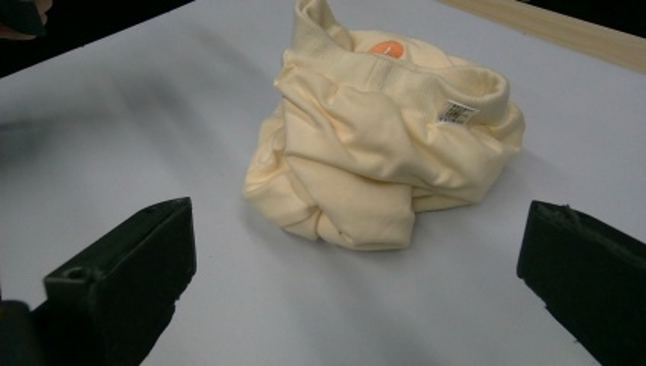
The depth of point (x=617, y=83) is 27.7 cm.
Of point (x=488, y=60) and point (x=611, y=188), the more remote from the camera is point (x=488, y=60).
The range from the camera to point (x=156, y=95) is 36.1 cm.
Of the white label at (x=456, y=112) and point (x=450, y=48), the one with the larger depth is point (x=450, y=48).
A straight line from the white label at (x=456, y=112) to point (x=399, y=110) would be 3.3 cm long.
Ranking point (x=153, y=209) and point (x=399, y=110) by depth, the farther comes out as point (x=399, y=110).
